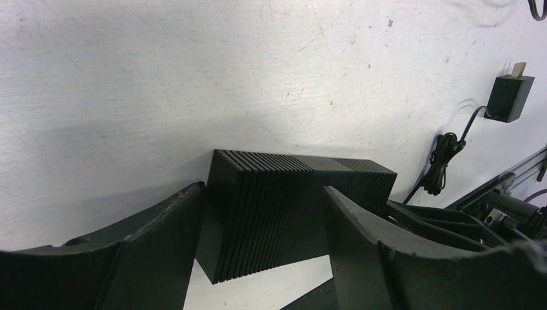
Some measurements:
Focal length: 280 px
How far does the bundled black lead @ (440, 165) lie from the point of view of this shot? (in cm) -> I'd estimate 28.0 centimetres.
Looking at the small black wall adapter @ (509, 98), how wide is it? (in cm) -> About 4.0 centimetres, judging by the image.
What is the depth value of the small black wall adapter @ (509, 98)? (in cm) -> It's 31.3 centimetres away.
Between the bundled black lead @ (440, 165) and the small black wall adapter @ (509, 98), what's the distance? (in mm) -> Best guess: 130 millimetres.
